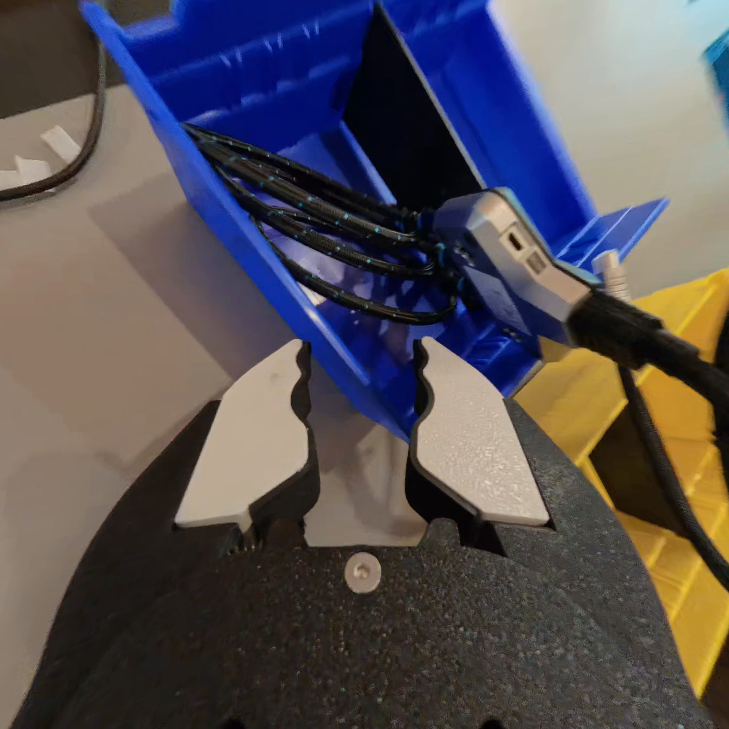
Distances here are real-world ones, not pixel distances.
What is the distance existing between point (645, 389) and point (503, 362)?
0.983 feet

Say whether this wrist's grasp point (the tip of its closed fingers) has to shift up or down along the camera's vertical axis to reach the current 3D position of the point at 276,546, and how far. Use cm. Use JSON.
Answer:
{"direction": "down", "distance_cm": 4.3}

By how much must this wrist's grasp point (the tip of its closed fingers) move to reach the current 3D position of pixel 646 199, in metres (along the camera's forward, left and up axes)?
(0.262, -0.375, 0.209)

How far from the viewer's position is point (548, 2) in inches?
13.53

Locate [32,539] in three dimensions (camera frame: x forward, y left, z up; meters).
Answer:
(0.163, 0.177, -0.093)

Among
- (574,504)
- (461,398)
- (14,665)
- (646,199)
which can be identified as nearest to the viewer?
(574,504)

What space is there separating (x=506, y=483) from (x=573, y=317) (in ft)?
0.24

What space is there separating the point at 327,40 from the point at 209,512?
0.23 meters

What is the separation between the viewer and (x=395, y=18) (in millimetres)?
187

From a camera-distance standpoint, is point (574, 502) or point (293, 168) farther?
point (293, 168)

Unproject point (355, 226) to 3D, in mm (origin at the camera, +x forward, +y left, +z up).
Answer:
(154, 4, 70)

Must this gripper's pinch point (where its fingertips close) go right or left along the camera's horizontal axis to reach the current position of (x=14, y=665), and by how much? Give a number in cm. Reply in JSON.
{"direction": "left", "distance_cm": 18.2}

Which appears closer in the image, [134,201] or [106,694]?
[106,694]

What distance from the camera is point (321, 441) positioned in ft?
0.74

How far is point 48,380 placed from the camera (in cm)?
16.8

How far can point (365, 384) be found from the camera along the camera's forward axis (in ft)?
0.45

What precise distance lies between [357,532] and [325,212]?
0.722 ft

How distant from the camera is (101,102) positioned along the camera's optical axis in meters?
0.17

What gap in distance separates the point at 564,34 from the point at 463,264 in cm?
43.6

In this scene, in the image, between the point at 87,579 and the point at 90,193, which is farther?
the point at 90,193

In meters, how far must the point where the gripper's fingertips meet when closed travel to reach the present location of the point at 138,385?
0.14

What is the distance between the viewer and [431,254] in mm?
178

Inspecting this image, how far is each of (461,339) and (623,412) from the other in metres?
0.17

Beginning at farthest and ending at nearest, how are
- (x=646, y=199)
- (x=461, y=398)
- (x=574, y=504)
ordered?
(x=646, y=199) → (x=461, y=398) → (x=574, y=504)

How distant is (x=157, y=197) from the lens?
0.19m

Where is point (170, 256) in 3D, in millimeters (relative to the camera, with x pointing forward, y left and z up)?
(192, 122, 68)

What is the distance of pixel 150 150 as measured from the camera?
0.19 meters
